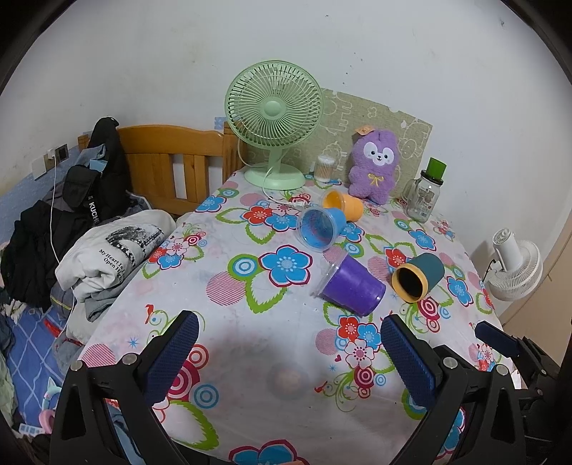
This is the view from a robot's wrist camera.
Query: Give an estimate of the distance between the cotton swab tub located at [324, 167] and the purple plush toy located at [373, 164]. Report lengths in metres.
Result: 0.150 m.
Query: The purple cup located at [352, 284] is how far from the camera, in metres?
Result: 0.260 m.
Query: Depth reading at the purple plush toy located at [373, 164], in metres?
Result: 0.541 m.
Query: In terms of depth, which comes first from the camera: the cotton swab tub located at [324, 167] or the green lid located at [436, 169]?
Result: The green lid.
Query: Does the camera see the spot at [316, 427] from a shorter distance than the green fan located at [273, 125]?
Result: Yep.
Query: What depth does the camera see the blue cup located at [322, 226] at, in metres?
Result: 0.396 m.
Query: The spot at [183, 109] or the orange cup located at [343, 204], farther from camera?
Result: The spot at [183, 109].
